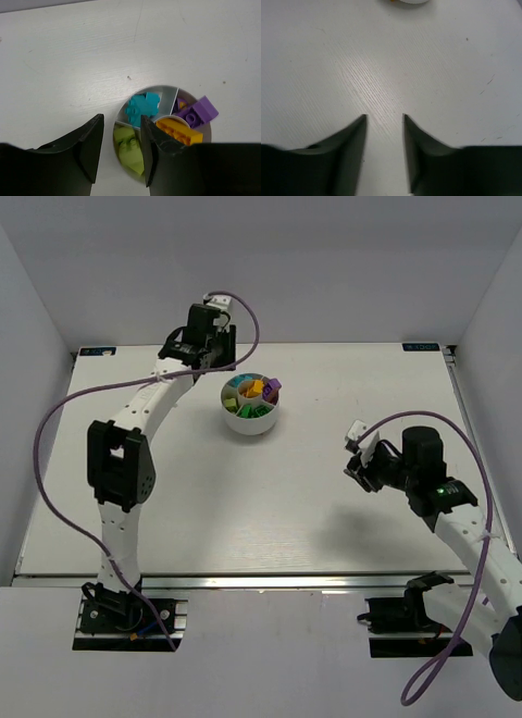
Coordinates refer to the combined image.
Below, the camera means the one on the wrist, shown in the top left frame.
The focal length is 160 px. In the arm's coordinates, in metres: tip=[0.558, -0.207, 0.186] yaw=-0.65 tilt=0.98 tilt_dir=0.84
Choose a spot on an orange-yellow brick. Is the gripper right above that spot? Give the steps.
Orange-yellow brick: pixel (180, 129)
Where the gripper would land: (117, 116)
Gap right in the picture ≈ 0.072 m
Gap up in the picture ≈ -0.016 m
Picture right, in the arm's axes = (cos(yaw), sin(yaw)) = (cos(-0.65), sin(-0.65)) = (0.796, -0.605)
Picture up, in the arm's axes = (-sin(yaw), cos(yaw)) = (0.605, 0.796)
Move = gap right * picture right + gap up * picture up = 0.072 * (0.796, -0.605) + (-0.016) * (0.605, 0.796) = (0.048, -0.056) m
Target = tip + move = (0.558, -0.207) + (0.048, -0.056) = (0.606, -0.263) m
Length of the move = sqrt(0.048^2 + (-0.056)^2) = 0.074 m
Lined up (within 0.02 m)? 0.074 >= 0.02, so no
